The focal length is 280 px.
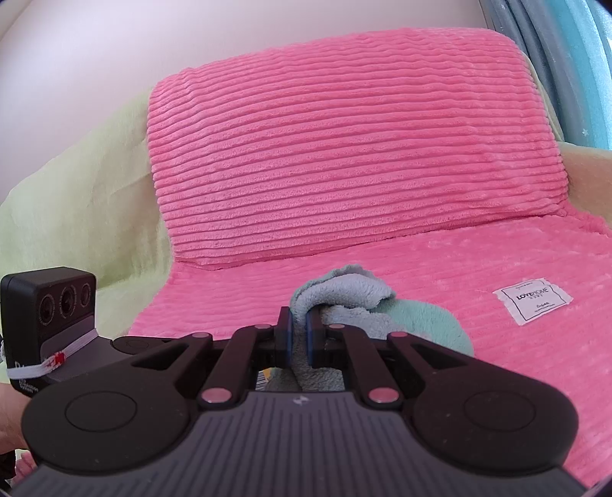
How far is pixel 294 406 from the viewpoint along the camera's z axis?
61 millimetres

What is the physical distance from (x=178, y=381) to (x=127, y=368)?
0.054ft

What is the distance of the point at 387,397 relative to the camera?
6.3cm

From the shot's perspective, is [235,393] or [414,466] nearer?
[414,466]

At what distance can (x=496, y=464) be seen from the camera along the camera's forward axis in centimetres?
3.7

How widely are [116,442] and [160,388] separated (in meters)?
0.02

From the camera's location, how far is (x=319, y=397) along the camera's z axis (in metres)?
0.06

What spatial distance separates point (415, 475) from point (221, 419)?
0.04 metres

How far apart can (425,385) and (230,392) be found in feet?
0.16

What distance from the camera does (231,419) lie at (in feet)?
0.18

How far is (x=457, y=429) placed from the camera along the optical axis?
4.9cm

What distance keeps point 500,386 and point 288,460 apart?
5.7 cm

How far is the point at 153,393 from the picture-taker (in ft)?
0.20

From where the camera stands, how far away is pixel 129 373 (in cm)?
6.6

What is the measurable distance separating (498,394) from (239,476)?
0.210 ft

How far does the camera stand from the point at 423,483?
38 mm

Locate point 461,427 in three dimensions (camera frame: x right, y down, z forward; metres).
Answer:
(0.036, 0.035, 0.049)

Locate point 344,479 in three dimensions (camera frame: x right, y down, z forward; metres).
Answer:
(0.008, 0.037, 0.041)

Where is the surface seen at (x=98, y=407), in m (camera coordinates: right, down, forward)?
(-0.048, 0.033, 0.051)

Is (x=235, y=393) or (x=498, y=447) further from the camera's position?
(x=235, y=393)
